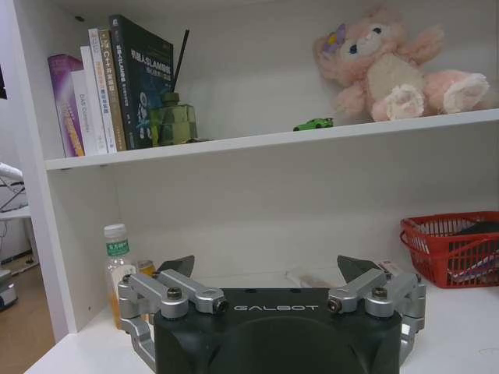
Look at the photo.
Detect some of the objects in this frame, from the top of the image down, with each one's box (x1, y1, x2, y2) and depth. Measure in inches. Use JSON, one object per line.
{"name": "pink plush toy", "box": [314, 7, 489, 121], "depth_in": 24.8}
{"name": "book", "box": [109, 15, 173, 150], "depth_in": 25.4}
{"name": "book", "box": [88, 28, 117, 153], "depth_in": 22.9}
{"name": "book", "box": [99, 30, 126, 151], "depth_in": 23.5}
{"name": "book", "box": [80, 46, 108, 154], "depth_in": 23.8}
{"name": "book", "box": [48, 55, 84, 157], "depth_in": 23.7}
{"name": "book", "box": [71, 70, 97, 155], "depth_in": 24.2}
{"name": "green glass bottle", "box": [157, 93, 197, 146], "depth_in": 25.8}
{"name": "green toy car", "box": [293, 118, 334, 131], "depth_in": 23.3}
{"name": "red plastic basket", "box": [400, 211, 499, 288], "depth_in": 23.9}
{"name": "plastic juice bottle", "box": [104, 224, 136, 329], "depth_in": 23.6}

